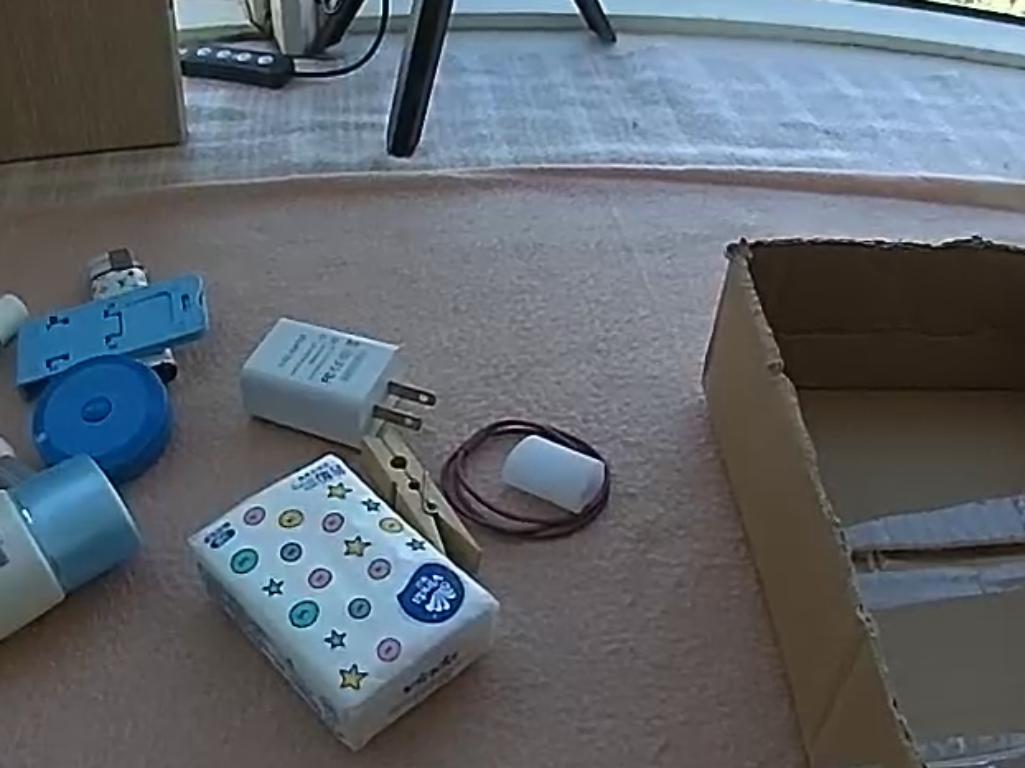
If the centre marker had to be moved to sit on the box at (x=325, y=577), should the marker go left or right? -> left
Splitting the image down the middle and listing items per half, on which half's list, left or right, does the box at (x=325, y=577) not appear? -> right
